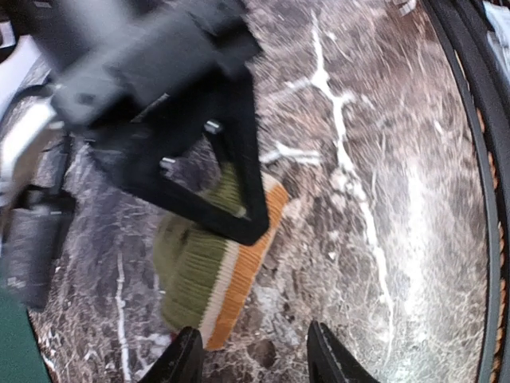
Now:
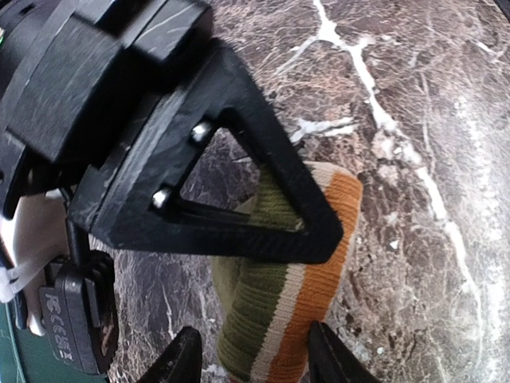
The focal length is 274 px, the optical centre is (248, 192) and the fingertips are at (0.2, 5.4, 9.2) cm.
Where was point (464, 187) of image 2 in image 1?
[394, 224]
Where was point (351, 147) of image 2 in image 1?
[314, 174]
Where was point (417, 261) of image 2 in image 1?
[348, 271]
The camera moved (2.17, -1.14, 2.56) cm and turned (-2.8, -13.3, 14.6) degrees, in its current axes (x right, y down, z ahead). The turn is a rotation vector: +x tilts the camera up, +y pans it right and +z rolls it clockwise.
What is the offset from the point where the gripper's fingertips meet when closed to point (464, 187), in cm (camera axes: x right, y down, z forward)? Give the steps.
Same point in image 1: (394, 224)
Lens distortion: too large to triangulate
Estimated depth ≈ 9.1 cm
Right of the camera ≈ 9.2 cm
Down from the camera ≈ -0.2 cm
Offset = (right, down, depth) − fingertips = (9.2, -0.2, 9.1) − (0.2, 5.4, 9.2) = (9.0, -5.6, -0.1) cm
Between the fingers? no
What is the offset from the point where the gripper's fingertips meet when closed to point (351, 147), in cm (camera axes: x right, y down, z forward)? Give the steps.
Same point in image 1: (314, 174)
Lens distortion: too large to triangulate
Estimated depth ≈ 12.4 cm
Right of the camera ≈ 5.0 cm
Down from the camera ≈ -2.2 cm
Offset = (right, down, depth) − fingertips = (5.0, -2.2, 12.4) − (0.2, 5.4, 9.2) = (4.8, -7.6, 3.2) cm
Between the fingers? no
